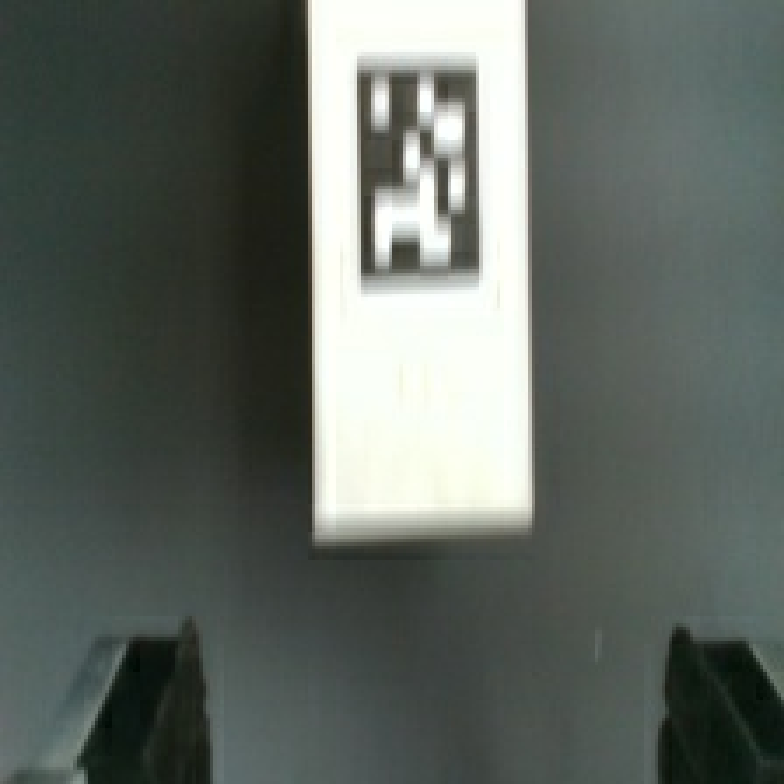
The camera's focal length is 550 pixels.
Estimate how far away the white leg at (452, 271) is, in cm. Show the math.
Actual span ≈ 3.5 cm
Opposite edges: (314, 273), (531, 271)
Span in the image = sqrt((531 - 314)^2 + (273 - 271)^2) = 217 px
Depth = focal length * actual span / span in the image = 550 * 3.5 / 217 = 8.9 cm
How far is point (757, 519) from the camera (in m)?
0.128
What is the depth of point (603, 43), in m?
0.127
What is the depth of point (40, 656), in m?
0.116
